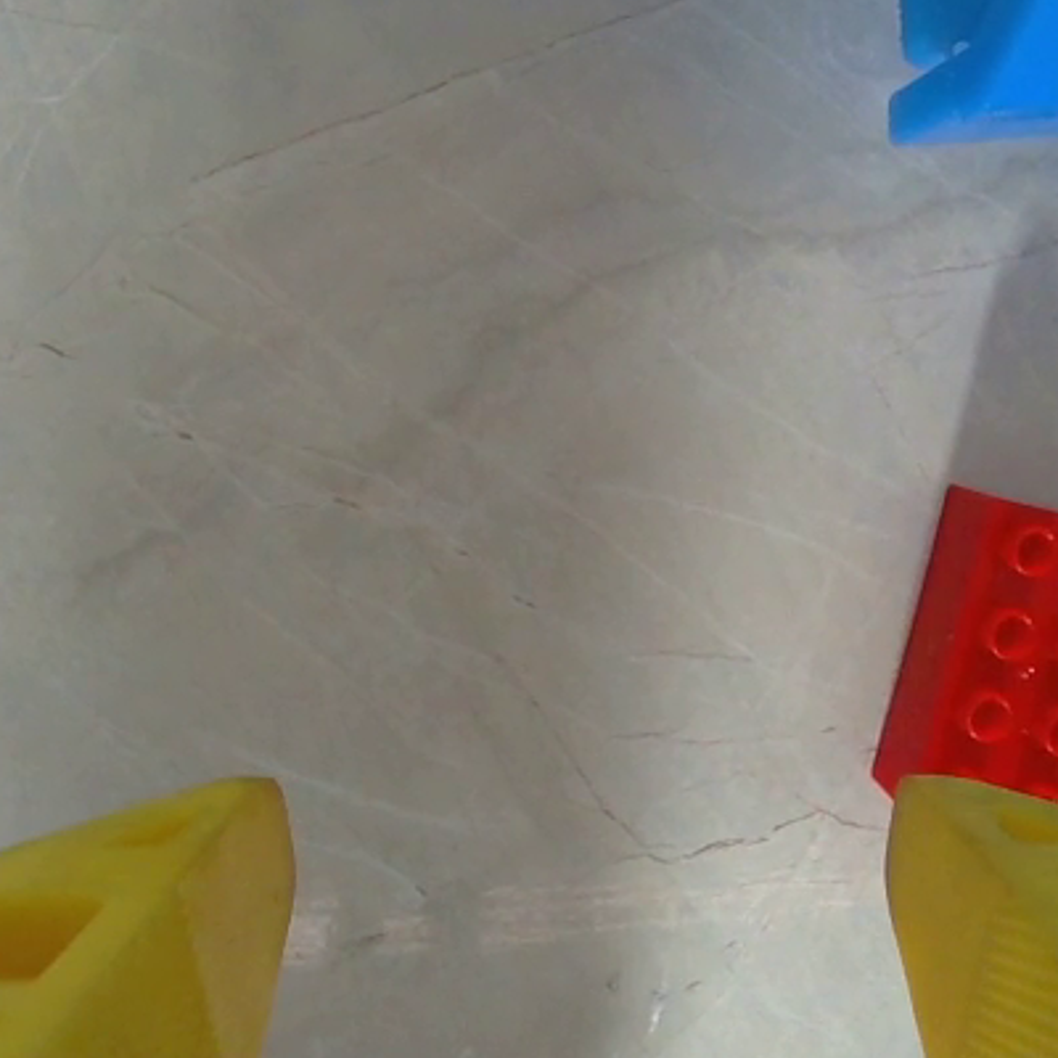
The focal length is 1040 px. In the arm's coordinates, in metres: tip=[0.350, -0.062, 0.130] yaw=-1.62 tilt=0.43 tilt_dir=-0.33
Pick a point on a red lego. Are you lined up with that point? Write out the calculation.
Red lego: at (1022, 599)
Going straight down, the gripper lands at: (513, 598)
Gap right in the picture ≈ 0.094 m
Gap up in the picture ≈ 0.001 m
Picture right, in the arm's axes = (cos(yaw), sin(yaw)) = (cos(-1.62), sin(-1.62)) = (-0.049, -0.999)
Picture up, in the arm's axes = (-sin(yaw), cos(yaw)) = (0.999, -0.049)
Move = gap right * picture right + gap up * picture up = 0.094 * (-0.049, -0.999) + 0.001 * (0.999, -0.049) = (-0.004, -0.094) m
Target = tip + move = (0.350, -0.062) + (-0.004, -0.094) = (0.346, -0.156) m
Length of the move = sqrt((-0.004)^2 + (-0.094)^2) = 0.094 m
Lined up (within 0.02 m)? 0.094 >= 0.02, so no
